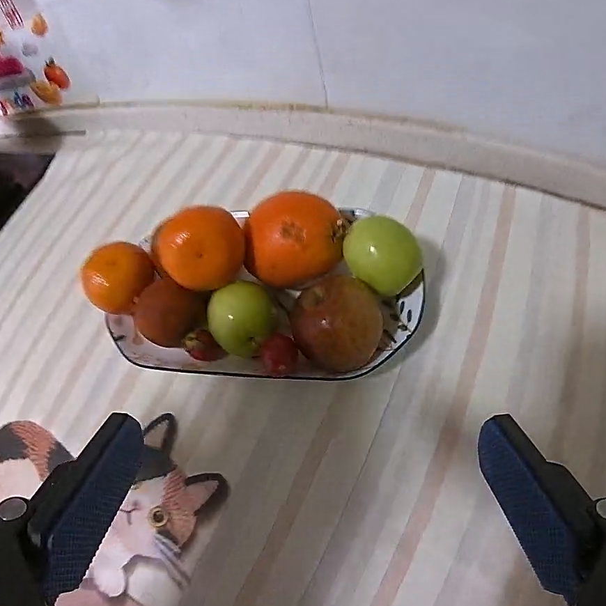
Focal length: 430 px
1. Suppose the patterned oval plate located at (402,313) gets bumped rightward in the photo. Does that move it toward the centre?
No
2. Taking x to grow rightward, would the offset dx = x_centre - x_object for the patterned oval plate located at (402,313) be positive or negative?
Negative
